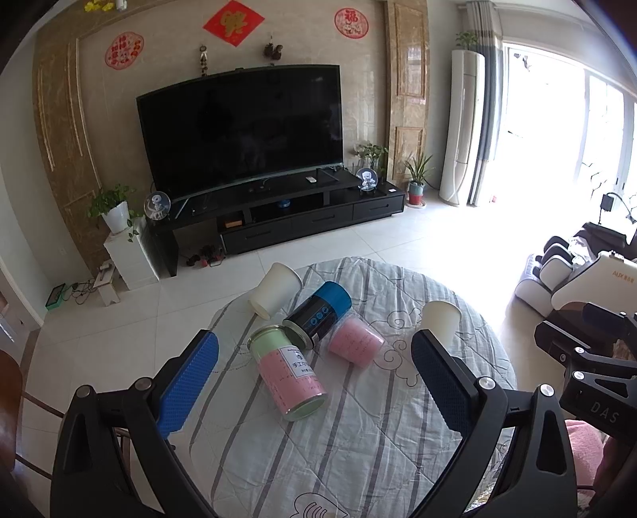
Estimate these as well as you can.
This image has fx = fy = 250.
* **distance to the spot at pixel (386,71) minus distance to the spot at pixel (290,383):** 4.4 feet
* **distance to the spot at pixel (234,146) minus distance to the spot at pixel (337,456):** 4.1 feet
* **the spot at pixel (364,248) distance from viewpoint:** 5.8 feet
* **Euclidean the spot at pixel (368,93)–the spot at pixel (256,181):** 4.1 feet
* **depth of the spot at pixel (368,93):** 5.7 feet
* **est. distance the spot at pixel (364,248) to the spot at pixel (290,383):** 5.1 feet
